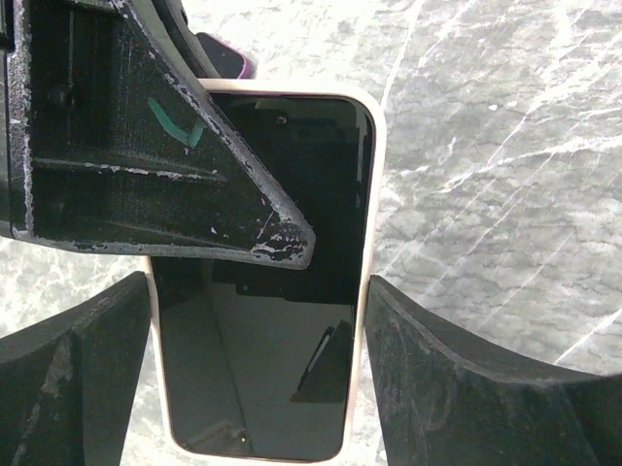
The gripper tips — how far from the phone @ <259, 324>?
0.6 inches
